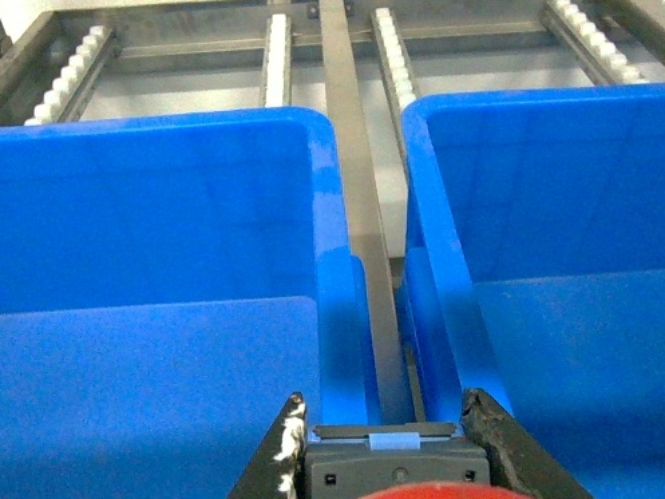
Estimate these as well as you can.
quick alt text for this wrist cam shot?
Two blue bins on a roller rack

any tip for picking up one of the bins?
Hold it by opposite sides and keep it level as you lift it clear of the rack.

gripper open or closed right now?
It looks open, with the fingers spread apart.

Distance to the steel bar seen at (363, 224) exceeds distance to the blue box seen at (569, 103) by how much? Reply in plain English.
Something like 124mm.

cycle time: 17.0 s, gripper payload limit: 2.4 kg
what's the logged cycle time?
The cycle time is 17.0 s.

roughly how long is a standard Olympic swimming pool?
An Olympic swimming pool is 50 metres long.

